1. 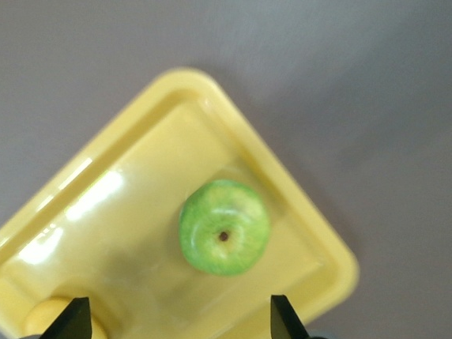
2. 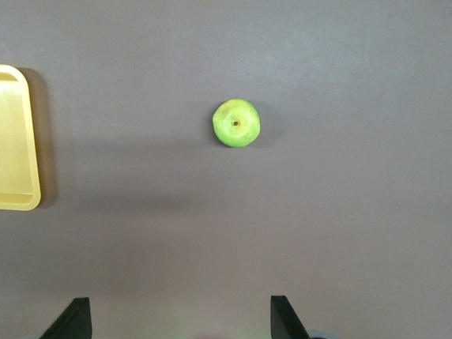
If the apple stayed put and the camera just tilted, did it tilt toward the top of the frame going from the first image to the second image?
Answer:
no
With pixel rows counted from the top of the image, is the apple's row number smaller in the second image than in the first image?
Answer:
yes
